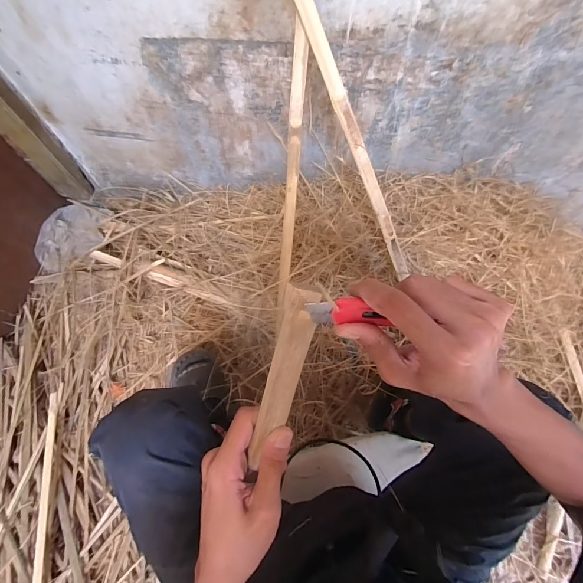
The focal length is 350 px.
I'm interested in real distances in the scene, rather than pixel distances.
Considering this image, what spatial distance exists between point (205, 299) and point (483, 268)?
740mm

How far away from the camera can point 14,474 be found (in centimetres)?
82.6

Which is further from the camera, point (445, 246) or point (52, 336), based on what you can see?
point (52, 336)

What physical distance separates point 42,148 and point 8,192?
7.00 inches

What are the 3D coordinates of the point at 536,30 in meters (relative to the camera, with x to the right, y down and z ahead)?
(0.419, -0.445, 0.591)

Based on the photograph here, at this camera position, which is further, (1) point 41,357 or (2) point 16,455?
(1) point 41,357

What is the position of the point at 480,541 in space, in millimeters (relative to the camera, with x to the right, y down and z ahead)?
(239, 316, 437)

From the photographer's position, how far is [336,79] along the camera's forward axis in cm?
59.1

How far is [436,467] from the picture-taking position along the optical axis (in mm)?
511

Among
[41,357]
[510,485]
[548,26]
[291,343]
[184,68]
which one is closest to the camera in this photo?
[291,343]

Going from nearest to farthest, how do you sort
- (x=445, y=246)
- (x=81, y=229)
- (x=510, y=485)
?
(x=510, y=485) < (x=445, y=246) < (x=81, y=229)

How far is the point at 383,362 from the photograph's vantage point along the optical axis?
268 mm

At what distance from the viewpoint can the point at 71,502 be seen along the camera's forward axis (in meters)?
0.832

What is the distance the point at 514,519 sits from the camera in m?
0.430

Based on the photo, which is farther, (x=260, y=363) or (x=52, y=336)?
(x=52, y=336)

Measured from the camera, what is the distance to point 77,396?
0.938m

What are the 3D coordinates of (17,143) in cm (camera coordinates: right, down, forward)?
(-76.3, -41.3, 96.6)

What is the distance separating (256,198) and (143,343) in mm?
544

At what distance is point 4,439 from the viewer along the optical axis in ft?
2.824

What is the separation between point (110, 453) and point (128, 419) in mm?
40

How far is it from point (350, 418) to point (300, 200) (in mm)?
618

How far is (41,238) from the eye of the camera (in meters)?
1.082

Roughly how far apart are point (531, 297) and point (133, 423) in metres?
0.853
